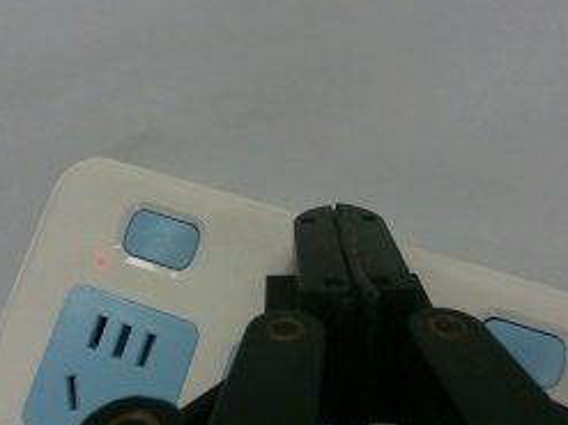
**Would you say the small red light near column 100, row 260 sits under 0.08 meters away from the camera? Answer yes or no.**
No.

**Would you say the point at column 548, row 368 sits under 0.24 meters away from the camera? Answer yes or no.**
Yes.

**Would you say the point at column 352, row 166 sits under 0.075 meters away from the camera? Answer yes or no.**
No.

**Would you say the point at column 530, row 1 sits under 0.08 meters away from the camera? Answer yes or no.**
No.

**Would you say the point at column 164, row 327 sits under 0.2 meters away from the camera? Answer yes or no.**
Yes.

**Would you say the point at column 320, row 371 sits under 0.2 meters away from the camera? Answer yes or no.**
Yes.

